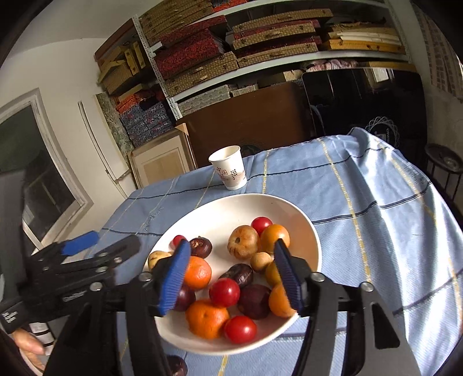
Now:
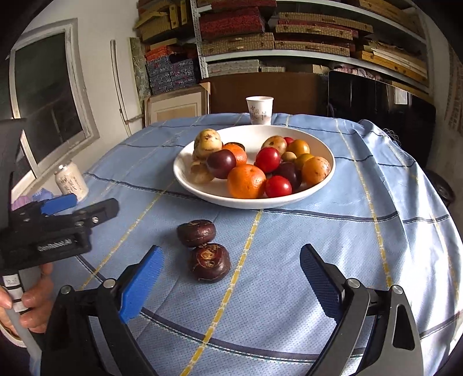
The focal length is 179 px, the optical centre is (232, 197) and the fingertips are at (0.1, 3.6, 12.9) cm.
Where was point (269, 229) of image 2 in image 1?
[241, 363]
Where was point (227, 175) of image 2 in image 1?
[185, 311]
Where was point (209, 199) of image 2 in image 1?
[173, 342]
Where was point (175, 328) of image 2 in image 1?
out of view
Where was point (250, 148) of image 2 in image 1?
[220, 238]
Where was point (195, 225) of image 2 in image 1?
[168, 368]
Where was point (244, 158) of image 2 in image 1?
[207, 272]
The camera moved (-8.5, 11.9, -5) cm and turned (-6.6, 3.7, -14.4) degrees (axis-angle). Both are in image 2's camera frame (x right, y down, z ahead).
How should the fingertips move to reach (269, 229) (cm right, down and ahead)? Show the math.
Match in image 1: (241, 363)
Lens distortion: too large to triangulate
Depth by eye ≈ 19.8 cm
Right of the camera ≈ 4.2 cm
Down from the camera ≈ 3.7 cm
From the fingertips = (right, down, depth) - fingertips = (4.2, 3.7, 19.8) - (0.1, 3.6, 12.9) = (4.1, 0.1, 6.9) cm
Would closing now pinch that exact spot? no
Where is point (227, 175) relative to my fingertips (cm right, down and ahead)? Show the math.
Match in image 1: (185, 311)
Lens distortion: too large to triangulate
Depth by eye ≈ 22.5 cm
Right of the camera = (x - centre x) × depth / focal length = (227 - 232) × 22.5 / 179 = -0.6 cm
Down from the camera = (y - centre y) × depth / focal length = (175 - 197) × 22.5 / 179 = -2.8 cm
From the fingertips = (right, down, depth) - fingertips = (-0.6, -2.8, 22.5) - (0.1, 3.6, 12.9) = (-0.7, -6.4, 9.6) cm
Would closing now pinch that exact spot? no
